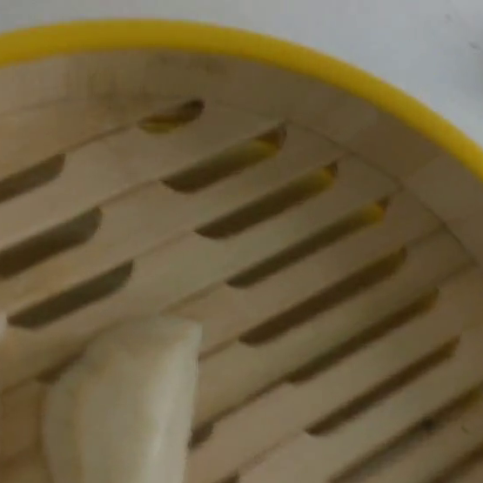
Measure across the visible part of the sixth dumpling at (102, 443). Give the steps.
Real size ≈ 3.3 cm
Edges: (42, 435), (185, 455)
Size in the image = √((185 − 42)² + (455 − 435)²) = 144 px
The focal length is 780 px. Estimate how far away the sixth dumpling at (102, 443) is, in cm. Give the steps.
Depth = focal length × real size / size in the image = 780 × 3.3 / 144 = 17.9 cm
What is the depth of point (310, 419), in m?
0.20
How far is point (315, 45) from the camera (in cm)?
25.4
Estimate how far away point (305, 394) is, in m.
0.20
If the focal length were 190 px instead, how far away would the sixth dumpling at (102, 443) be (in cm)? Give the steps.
Depth = focal length × real size / size in the image = 190 × 3.3 / 144 = 4.4 cm
